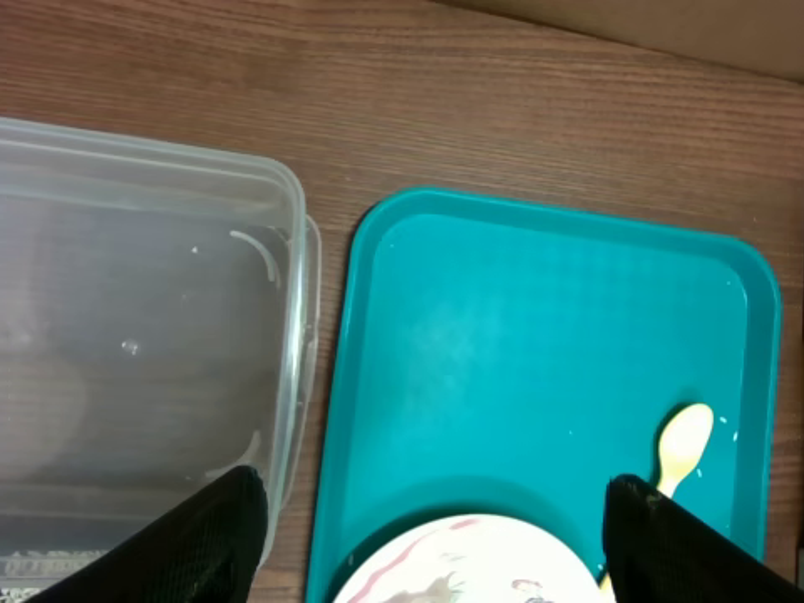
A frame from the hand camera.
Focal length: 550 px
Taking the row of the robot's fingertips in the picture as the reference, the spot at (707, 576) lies below it.
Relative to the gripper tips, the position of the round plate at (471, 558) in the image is lower.
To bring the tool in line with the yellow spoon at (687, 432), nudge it right.
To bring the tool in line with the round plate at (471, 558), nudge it right.
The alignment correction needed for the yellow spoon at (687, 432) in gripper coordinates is 17.1 centimeters right and 17.0 centimeters down.
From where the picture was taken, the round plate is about 32.9 centimeters away.
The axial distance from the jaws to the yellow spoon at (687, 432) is 22.2 centimeters.
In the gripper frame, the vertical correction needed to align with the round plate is 21.2 centimeters down.
